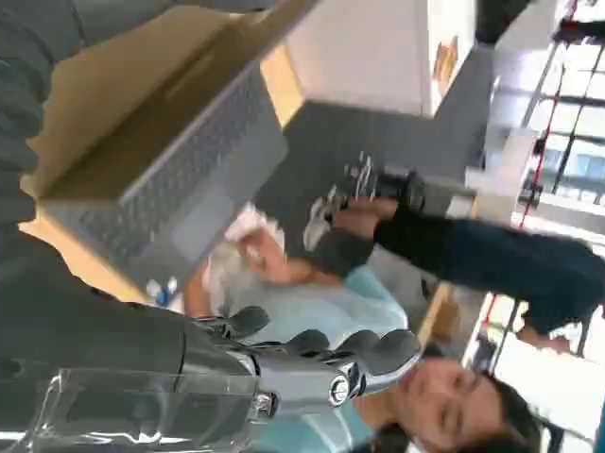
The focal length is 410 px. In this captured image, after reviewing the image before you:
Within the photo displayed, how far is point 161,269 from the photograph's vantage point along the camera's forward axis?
600 millimetres

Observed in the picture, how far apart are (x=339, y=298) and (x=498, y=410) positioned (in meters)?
0.365

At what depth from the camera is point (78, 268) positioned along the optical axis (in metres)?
0.509

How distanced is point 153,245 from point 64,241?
11.7 cm

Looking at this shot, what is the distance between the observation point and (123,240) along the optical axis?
1.737ft

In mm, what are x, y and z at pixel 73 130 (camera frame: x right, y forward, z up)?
(-249, 450, 104)

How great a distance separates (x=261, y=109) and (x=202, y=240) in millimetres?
230

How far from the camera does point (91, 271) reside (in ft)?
1.724

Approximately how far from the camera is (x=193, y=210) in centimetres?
61.3

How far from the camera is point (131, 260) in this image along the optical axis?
55.1cm

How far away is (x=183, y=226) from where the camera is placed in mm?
609

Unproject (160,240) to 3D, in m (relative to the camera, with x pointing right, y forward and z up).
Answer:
(-0.200, 0.580, -0.019)

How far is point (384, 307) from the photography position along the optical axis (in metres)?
0.867

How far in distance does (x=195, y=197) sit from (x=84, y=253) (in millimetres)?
167

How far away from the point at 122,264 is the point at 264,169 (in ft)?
0.937

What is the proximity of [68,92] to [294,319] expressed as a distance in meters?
0.568

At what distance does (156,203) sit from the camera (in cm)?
55.4

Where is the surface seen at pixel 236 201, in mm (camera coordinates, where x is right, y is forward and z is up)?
(-109, 684, 41)
